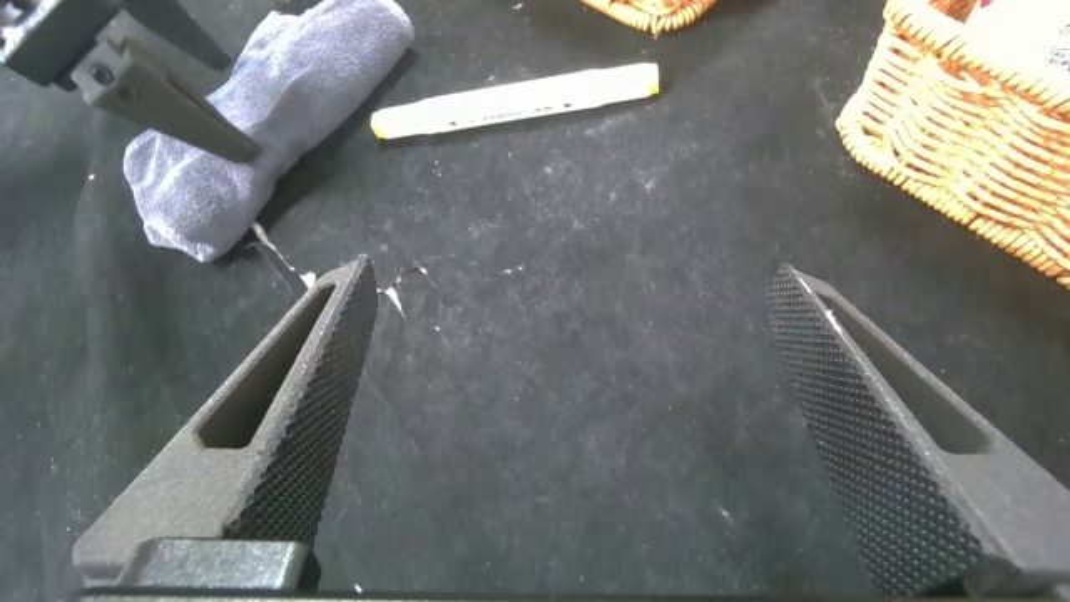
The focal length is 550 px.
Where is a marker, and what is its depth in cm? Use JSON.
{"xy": [580, 91], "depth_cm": 27.2}
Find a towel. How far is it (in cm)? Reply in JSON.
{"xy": [321, 56], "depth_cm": 30.5}
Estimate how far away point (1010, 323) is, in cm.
19.0
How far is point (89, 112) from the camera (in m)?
0.386
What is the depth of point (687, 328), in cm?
21.8
